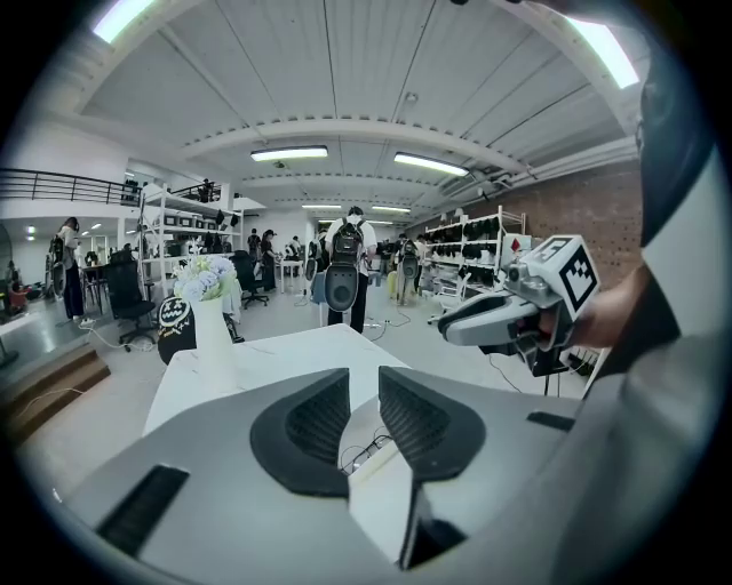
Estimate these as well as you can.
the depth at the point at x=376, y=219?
Approx. 469 cm
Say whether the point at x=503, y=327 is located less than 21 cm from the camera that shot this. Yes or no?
Yes
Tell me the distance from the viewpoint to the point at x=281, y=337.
Approx. 63 cm
